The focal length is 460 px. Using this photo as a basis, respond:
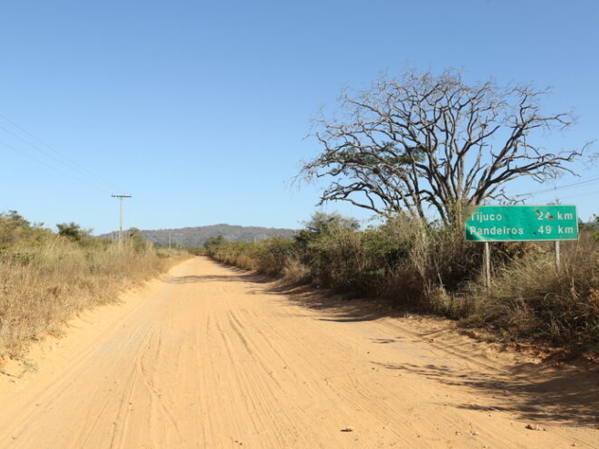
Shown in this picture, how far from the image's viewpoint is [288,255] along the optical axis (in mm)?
27111

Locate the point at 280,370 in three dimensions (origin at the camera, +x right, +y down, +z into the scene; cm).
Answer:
(-29, 224, 711)

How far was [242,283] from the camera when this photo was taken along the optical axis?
26010 mm

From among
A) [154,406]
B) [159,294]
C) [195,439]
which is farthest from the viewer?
[159,294]

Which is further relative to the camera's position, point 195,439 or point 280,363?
point 280,363

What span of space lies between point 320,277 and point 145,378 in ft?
44.0

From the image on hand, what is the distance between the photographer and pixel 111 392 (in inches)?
240

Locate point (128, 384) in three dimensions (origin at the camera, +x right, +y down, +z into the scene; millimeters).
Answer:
(-2377, 2227, 6429)

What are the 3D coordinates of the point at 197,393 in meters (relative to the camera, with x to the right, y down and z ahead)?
(-1.31, 2.18, 5.95)

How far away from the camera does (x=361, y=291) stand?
1561cm

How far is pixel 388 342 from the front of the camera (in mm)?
9057

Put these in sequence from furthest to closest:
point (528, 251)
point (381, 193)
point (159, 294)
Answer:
point (381, 193) → point (159, 294) → point (528, 251)

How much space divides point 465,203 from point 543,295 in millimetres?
6177

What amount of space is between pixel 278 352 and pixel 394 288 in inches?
231

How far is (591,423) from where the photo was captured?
4709mm

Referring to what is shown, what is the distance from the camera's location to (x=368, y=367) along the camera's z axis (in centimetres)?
716

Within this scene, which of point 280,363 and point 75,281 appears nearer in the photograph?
point 280,363

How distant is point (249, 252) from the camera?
45.4 metres

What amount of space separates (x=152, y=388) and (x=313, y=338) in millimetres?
4093

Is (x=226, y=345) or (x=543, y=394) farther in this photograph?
(x=226, y=345)

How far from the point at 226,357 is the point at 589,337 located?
18.7 feet

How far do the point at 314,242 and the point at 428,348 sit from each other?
15.4 metres

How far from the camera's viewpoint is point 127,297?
1704cm
